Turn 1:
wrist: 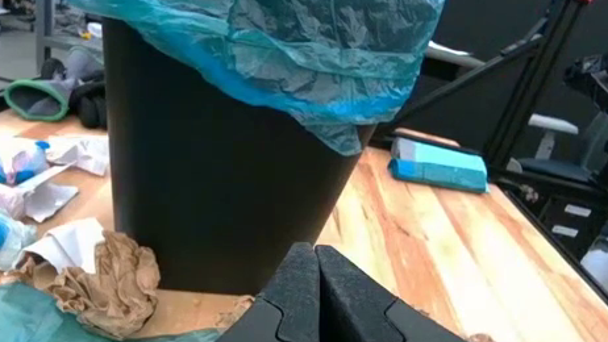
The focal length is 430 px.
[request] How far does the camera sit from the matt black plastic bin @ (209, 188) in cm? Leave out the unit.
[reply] 22.2
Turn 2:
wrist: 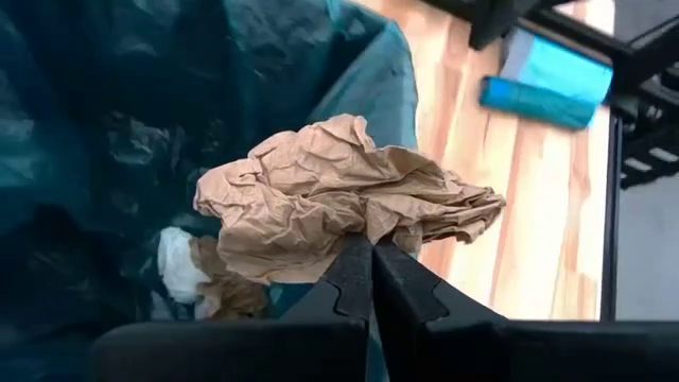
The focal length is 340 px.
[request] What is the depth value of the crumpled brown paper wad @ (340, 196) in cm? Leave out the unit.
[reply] 11.5
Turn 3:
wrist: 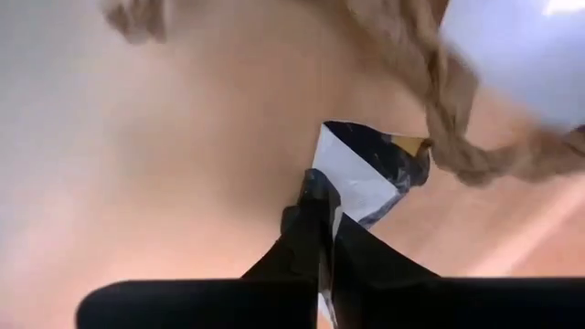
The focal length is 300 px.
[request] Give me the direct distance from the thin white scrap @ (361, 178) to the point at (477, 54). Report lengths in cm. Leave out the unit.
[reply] 5.1
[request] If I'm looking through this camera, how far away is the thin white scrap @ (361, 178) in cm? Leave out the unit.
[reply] 9.7
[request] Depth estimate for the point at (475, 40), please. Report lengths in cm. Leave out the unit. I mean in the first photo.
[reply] 157.8
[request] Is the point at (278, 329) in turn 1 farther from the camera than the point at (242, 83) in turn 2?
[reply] no
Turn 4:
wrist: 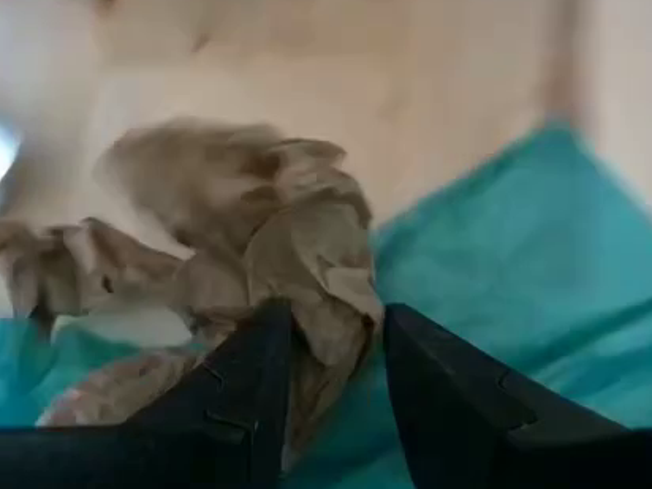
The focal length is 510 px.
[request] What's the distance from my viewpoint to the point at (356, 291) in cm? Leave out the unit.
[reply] 11.3
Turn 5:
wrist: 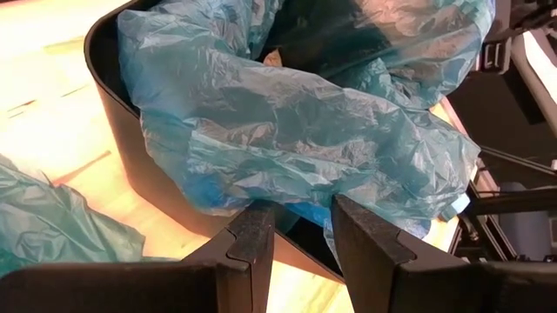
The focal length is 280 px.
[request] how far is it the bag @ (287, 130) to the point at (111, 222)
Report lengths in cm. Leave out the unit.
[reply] 23.7
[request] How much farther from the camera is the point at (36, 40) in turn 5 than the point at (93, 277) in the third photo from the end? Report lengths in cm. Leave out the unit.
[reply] 19.4
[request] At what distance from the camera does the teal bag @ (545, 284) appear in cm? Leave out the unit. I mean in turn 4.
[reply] 12.2
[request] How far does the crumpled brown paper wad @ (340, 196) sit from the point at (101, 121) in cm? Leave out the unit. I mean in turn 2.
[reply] 16.2
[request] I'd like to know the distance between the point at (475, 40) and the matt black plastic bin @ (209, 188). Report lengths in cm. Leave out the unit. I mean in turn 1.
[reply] 158.0
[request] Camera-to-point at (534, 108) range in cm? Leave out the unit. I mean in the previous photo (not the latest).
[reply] 13.5
